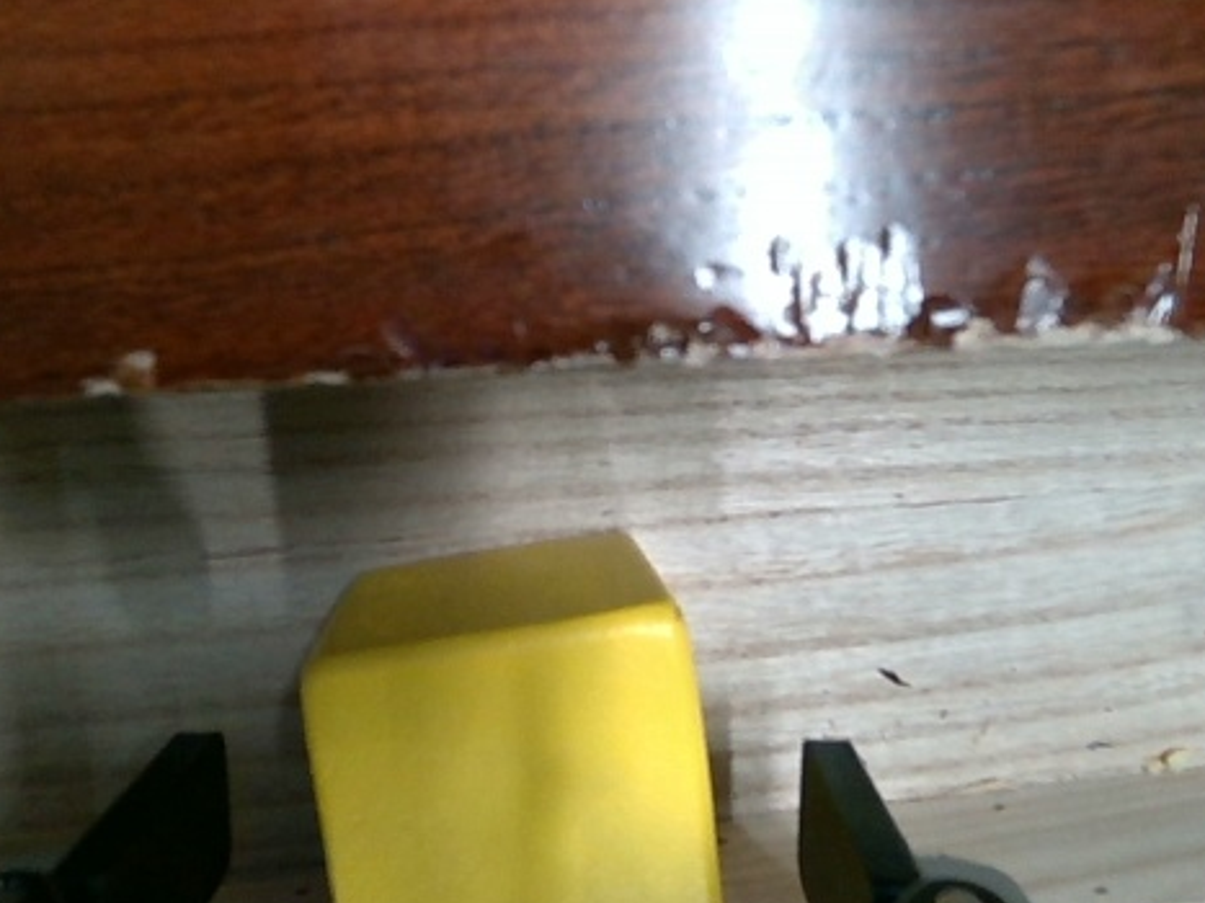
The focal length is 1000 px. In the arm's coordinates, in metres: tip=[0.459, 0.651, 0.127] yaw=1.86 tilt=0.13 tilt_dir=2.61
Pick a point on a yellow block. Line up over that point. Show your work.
Yellow block: at (507, 721)
Spot straight below the gripper: (523, 767)
Offset right in the picture ~ -0.003 m
Offset up in the picture ~ 0.022 m
Picture right, in the arm's axes = (cos(yaw), sin(yaw)) = (cos(1.86), sin(1.86)) = (-0.285, 0.958)
Picture up, in the arm's axes = (-sin(yaw), cos(yaw)) = (-0.958, -0.285)
Move = offset right * picture right + offset up * picture up = -0.003 * (-0.285, 0.958) + 0.022 * (-0.958, -0.285) = (-0.020, -0.009) m
Goal = tip + move = (0.459, 0.651) + (-0.020, -0.009) = (0.439, 0.642) m
Distance to move = sqrt((-0.020)**2 + (-0.009)**2) = 0.022 m
Already lined up (within 0.02 m)? 0.022 >= 0.02, so no
